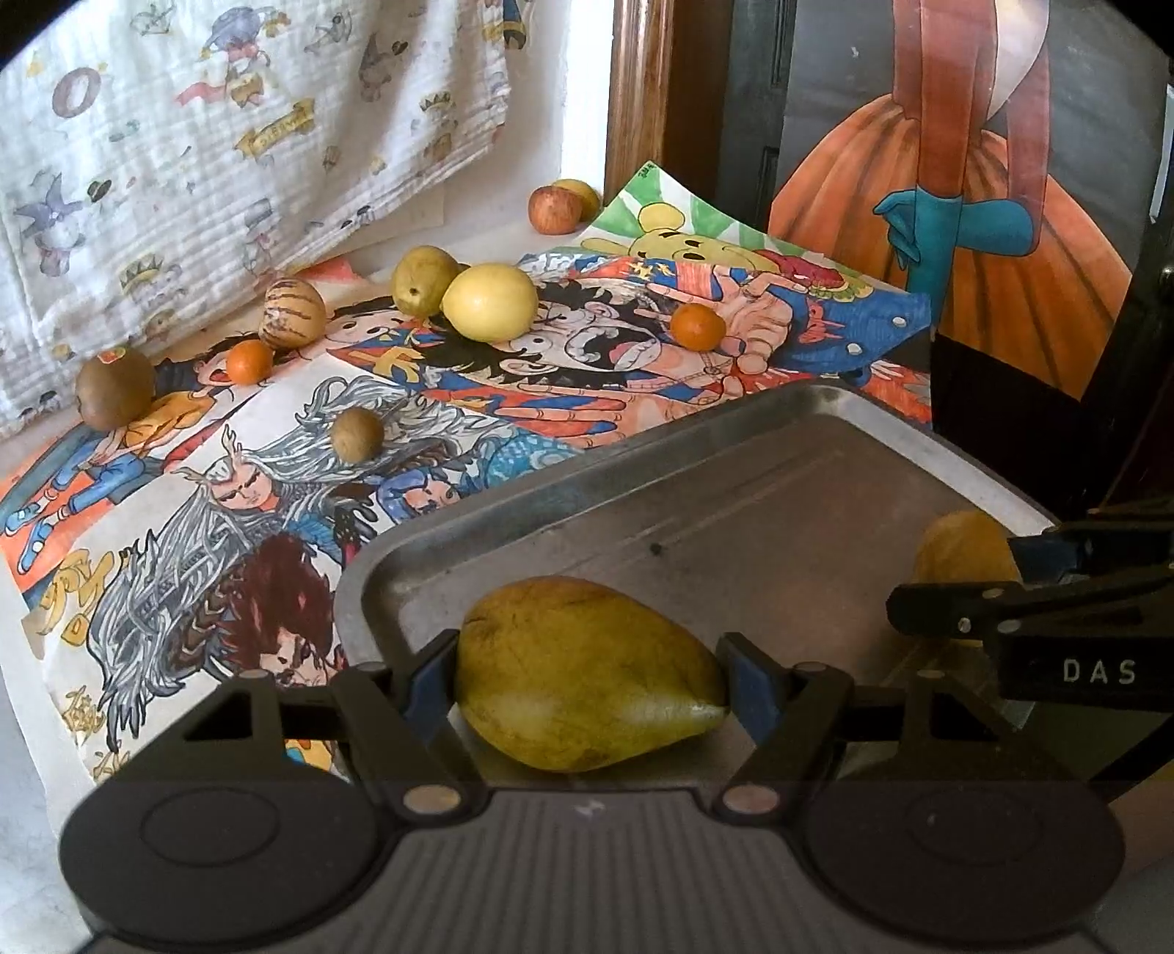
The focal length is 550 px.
Operator: To help someone find the pale yellow fruit at (491, 303), should I tell them to look right of the striped round fruit at (295, 310) in the image?
Robot: yes
Operator: To line the pale yellow fruit at (491, 303) up vertically with the striped round fruit at (295, 310) in the picture, must the pale yellow fruit at (491, 303) slide to the right?
Robot: no
